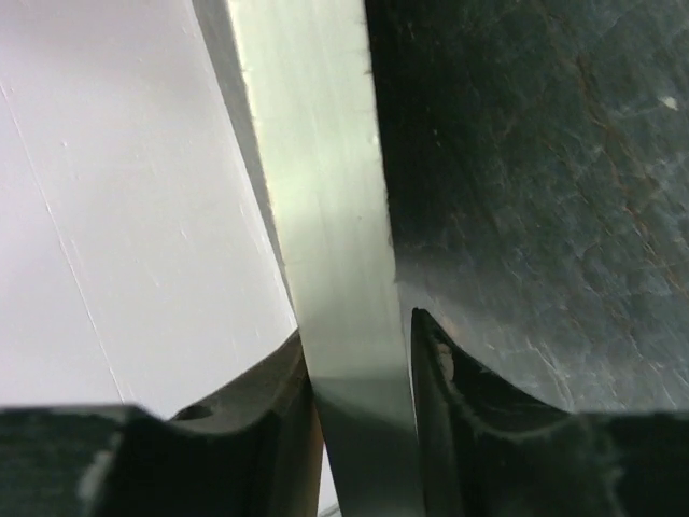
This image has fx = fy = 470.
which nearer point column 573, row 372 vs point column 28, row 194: point column 573, row 372
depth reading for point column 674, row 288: 0.172 m
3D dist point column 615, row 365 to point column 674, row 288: 0.052 m
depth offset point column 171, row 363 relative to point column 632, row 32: 0.468 m
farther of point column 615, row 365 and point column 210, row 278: point column 210, row 278
